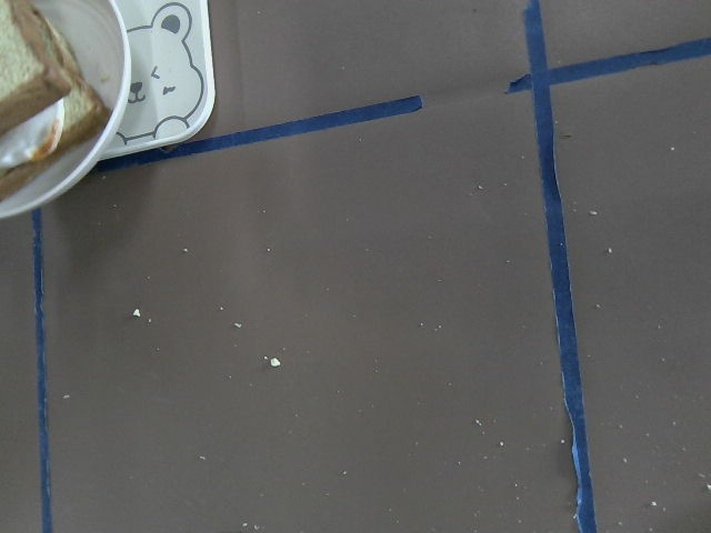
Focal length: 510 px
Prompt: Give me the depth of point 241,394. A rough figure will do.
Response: 362 mm.

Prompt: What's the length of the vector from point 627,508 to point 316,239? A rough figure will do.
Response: 245 mm.

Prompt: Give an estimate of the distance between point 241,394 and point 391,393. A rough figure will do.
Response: 109 mm.

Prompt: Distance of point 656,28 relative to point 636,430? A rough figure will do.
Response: 230 mm.

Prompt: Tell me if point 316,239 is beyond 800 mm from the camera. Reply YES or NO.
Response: NO.

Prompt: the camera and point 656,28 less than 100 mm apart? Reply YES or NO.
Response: NO.

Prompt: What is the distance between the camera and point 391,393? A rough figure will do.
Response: 330 mm.

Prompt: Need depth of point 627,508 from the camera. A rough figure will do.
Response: 287 mm.

